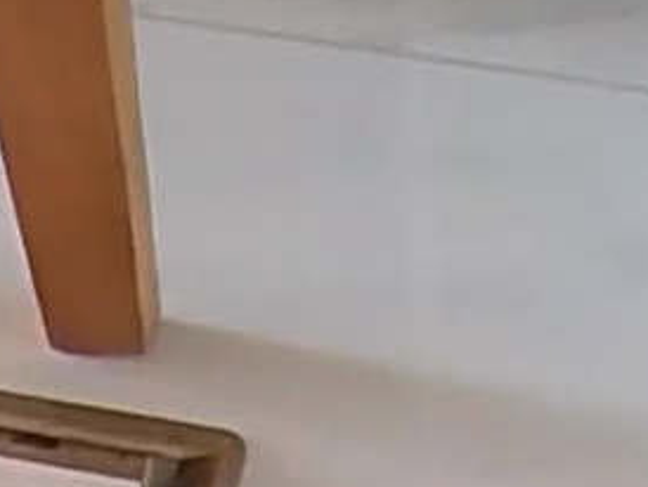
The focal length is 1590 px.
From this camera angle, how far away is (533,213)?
66.0 centimetres

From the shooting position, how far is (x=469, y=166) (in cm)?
68.5

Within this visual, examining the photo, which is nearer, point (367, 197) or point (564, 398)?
point (564, 398)

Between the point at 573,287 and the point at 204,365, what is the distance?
0.152 meters

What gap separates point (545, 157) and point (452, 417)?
0.154 m

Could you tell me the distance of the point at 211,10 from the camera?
0.755 m

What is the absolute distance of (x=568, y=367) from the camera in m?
0.598

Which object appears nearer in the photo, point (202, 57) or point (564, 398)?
point (564, 398)

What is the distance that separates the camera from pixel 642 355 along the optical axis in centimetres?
59.6

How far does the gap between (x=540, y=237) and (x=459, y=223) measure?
0.033m

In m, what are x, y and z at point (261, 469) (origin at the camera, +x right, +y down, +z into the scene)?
(-0.022, 0.080, 0.561)

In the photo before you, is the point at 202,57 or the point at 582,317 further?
the point at 202,57

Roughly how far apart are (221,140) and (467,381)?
0.536 feet

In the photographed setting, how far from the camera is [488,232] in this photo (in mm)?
650

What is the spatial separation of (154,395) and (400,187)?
0.153 metres

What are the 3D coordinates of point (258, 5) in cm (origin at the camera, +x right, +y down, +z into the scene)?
(-3.1, -11.4, 76.6)

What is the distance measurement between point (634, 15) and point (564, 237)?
0.183 metres

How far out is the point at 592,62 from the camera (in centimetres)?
75.0

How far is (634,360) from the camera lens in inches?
23.42

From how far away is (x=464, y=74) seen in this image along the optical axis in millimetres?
738

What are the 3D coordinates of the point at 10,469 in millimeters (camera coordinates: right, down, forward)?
(-100, 72, 505)
